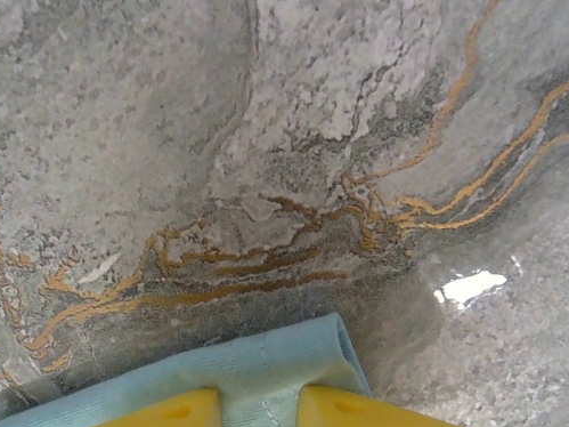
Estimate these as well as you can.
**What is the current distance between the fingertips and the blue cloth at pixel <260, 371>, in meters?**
Something like 0.014 m.

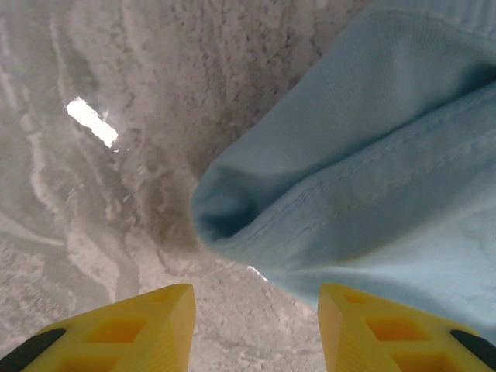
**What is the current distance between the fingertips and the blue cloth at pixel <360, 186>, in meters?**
Something like 0.046 m.

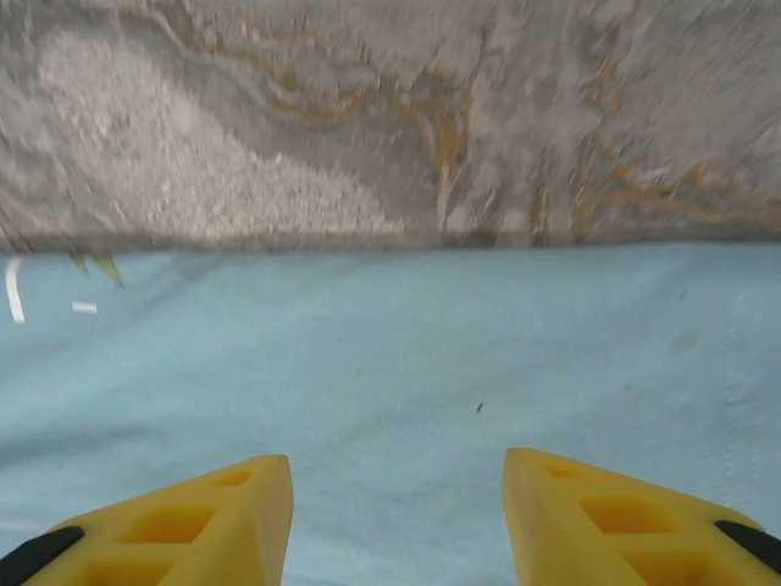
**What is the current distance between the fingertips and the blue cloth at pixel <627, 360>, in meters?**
Something like 0.098 m.

